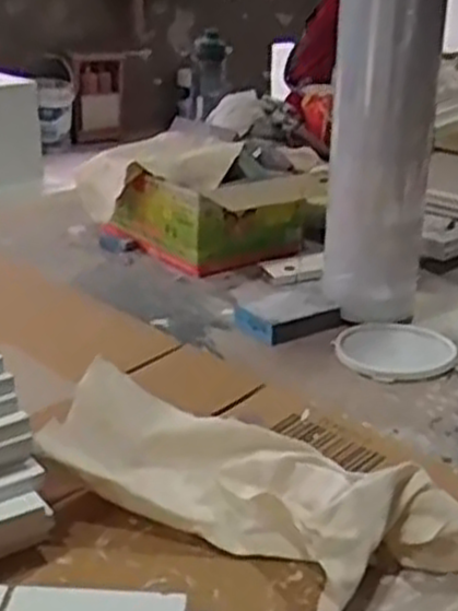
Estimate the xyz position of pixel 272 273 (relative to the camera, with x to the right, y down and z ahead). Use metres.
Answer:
(0.056, -0.040, 1.123)

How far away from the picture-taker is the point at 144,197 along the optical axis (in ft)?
3.817

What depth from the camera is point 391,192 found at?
943 mm

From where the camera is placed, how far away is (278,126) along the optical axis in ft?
5.900

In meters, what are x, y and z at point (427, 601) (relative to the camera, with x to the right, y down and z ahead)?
(0.131, 0.195, 0.565)

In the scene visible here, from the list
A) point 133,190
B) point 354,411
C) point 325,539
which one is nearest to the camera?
point 325,539

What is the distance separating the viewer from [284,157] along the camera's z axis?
1.207 metres

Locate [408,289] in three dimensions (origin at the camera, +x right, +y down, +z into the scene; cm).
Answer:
(20.8, -1.9, 100.8)

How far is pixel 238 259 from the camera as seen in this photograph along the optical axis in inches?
45.74

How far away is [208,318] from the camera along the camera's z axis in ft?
3.301

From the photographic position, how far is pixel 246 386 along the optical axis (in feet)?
2.775

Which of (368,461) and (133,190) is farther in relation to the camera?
(133,190)

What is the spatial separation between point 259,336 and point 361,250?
6.03 inches

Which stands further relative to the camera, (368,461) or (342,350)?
(342,350)

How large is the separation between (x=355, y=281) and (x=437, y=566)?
0.462 metres

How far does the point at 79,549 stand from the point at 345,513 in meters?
0.195

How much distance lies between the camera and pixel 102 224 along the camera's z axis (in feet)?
4.012

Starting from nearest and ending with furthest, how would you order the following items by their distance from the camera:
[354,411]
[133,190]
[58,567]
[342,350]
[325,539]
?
[325,539]
[58,567]
[354,411]
[342,350]
[133,190]

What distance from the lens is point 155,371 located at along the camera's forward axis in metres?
0.883

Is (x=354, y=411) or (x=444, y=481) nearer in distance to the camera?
(x=444, y=481)

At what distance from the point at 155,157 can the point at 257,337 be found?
315 millimetres

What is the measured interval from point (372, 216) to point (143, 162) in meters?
0.326

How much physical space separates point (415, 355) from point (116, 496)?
1.362 feet
